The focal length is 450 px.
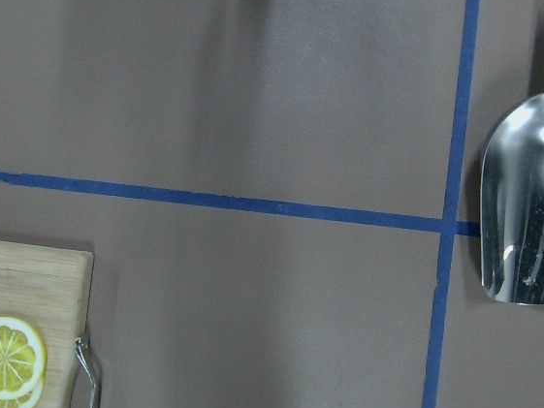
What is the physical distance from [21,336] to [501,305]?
0.341 meters

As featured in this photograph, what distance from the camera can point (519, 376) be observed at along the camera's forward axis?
1.045ft

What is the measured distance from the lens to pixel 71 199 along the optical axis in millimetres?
339

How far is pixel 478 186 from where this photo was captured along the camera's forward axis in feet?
1.058

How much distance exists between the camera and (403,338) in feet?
1.062

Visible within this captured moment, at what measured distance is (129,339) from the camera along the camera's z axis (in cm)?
33.5

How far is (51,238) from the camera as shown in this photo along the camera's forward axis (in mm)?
339

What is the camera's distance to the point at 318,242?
329 mm

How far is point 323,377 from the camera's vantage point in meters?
0.326

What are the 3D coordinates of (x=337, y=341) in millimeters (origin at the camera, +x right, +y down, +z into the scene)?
(48, 100, 326)

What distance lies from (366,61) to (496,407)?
0.869 feet

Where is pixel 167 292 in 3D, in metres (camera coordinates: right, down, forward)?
(-0.078, 0.066, 0.334)

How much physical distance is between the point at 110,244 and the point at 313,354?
0.172 meters

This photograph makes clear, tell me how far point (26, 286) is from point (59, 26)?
7.81 inches

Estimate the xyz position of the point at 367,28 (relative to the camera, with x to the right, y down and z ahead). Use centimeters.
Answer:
(7.0, -12.9, 33.0)

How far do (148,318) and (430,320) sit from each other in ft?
0.674

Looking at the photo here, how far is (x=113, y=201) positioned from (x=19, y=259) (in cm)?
7.8

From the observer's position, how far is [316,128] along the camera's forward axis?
1.083 feet
